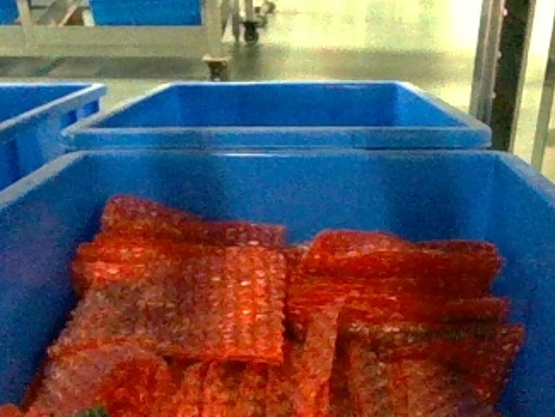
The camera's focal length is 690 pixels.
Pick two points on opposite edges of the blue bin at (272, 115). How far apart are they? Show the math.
True span ≈ 34.9 cm
Edge pixels: (92, 116), (466, 114)
Apparent span = sqrt((466 - 92)^2 + (116 - 114)^2) = 374 px
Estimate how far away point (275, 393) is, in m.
0.362
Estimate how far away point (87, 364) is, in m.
0.360
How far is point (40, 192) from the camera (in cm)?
43.4
